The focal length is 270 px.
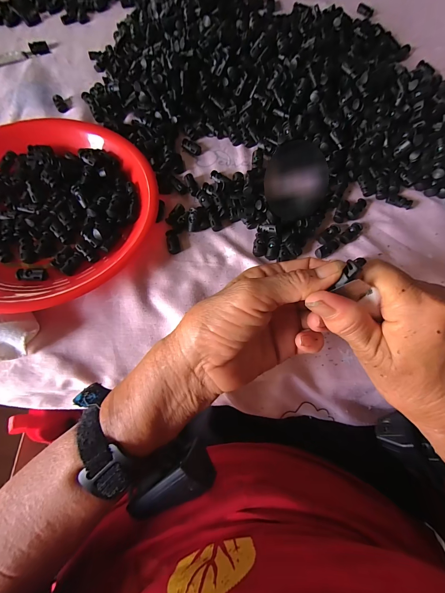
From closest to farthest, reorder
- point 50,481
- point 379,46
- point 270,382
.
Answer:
point 50,481, point 270,382, point 379,46

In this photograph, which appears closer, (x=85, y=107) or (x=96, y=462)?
(x=96, y=462)

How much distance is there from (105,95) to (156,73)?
77 mm

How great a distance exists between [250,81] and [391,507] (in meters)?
0.49

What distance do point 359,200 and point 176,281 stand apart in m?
0.24

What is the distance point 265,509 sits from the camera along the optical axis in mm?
200

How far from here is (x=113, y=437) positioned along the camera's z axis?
178 millimetres

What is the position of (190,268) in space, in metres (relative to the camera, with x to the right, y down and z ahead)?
(-0.036, -0.031, 0.309)

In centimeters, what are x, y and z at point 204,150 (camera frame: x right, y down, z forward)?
(-2.4, -19.7, 36.5)

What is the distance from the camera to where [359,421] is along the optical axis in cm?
27.1

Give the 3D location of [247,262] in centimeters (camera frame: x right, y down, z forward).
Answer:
(2.8, -3.9, 30.7)

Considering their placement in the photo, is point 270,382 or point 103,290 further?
point 103,290

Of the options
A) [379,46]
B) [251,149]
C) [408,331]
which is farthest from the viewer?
[379,46]

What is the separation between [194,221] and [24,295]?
194 millimetres

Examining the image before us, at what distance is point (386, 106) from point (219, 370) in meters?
0.38

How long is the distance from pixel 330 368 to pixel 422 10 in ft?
1.96

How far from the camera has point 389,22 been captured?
0.43 meters

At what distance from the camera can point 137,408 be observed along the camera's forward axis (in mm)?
180

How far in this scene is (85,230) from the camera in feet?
1.00

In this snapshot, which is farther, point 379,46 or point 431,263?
point 379,46

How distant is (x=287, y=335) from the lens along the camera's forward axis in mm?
210

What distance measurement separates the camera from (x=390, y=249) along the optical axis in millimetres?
314

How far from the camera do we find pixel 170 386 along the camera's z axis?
0.593 ft
